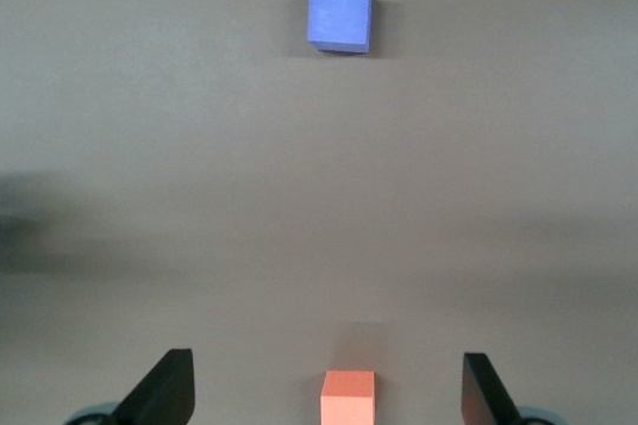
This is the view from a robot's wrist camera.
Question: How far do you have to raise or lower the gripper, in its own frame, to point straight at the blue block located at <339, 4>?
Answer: 8.4 in up

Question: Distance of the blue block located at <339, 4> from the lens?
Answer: 18.0 in

